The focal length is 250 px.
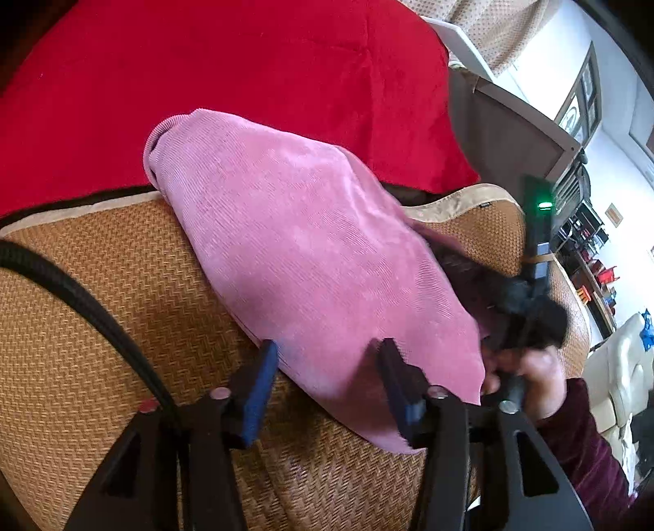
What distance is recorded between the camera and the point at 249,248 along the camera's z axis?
0.133m

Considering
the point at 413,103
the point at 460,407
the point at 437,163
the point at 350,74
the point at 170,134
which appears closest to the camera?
the point at 460,407

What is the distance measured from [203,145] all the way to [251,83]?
29.7 centimetres

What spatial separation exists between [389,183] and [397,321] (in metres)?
0.437

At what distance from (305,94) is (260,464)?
0.498 metres

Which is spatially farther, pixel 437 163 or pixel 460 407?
pixel 437 163

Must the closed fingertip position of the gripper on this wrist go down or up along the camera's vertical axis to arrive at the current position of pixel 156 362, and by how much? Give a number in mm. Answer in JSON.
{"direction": "down", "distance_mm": 25}

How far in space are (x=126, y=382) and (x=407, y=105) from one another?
0.659m

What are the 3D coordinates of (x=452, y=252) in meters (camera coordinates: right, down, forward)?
(0.106, -0.023, 0.190)

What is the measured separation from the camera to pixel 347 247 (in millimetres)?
140

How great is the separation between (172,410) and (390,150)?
0.547 m

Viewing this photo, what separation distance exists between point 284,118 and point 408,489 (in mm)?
509

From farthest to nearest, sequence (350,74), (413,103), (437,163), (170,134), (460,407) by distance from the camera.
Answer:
(437,163) > (413,103) > (350,74) > (170,134) > (460,407)

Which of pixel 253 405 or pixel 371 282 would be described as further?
pixel 371 282

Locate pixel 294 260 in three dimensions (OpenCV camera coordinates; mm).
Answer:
(-16, -11, 133)

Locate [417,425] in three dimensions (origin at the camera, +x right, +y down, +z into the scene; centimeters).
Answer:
(3.0, 4.8, 6.9)

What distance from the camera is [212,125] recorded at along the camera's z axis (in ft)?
0.426

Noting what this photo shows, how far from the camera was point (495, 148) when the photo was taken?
669 mm

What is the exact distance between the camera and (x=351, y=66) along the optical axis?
1.168 ft

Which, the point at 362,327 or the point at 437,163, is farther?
the point at 437,163

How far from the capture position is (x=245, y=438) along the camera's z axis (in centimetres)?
6.4

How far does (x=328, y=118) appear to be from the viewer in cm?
38.4

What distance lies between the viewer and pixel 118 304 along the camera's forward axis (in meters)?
0.154

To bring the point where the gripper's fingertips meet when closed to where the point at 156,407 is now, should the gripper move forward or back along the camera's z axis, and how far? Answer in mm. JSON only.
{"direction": "back", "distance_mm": 65}

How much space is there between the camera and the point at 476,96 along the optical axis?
0.649m

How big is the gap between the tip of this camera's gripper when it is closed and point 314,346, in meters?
0.006

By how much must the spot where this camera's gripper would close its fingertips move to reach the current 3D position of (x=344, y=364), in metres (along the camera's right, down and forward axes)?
(0.011, 0.011, 0.001)
